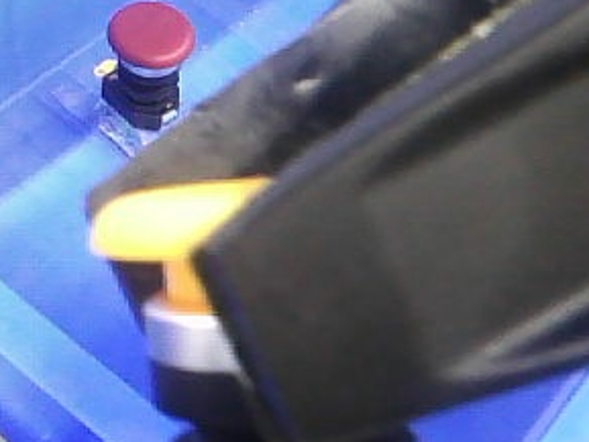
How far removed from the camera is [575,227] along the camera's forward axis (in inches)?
3.49

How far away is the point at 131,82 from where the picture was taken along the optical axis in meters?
0.451

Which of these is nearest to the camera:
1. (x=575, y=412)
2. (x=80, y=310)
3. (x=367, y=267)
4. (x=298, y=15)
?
(x=367, y=267)

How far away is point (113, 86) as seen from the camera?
46.0 centimetres

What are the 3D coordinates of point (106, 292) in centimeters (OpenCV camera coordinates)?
(-8.5, 3.2, 44.9)

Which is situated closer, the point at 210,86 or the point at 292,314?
the point at 292,314

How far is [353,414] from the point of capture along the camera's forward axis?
0.089m

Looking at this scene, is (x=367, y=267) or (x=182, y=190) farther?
(x=182, y=190)

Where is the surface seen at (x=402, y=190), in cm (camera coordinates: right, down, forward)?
(0.9, -0.2, 8.3)

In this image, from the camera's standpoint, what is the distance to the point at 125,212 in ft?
0.367

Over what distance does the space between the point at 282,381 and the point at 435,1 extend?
0.213 ft

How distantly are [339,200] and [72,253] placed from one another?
15.36 inches

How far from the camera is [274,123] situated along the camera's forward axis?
12.4 cm

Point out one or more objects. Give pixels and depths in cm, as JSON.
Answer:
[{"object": "red button", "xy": [151, 33], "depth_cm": 44.2}]

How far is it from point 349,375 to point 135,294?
0.126 ft

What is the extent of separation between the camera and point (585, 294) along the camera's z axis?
0.296ft

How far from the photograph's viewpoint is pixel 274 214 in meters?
0.084

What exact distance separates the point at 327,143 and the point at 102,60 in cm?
45.6
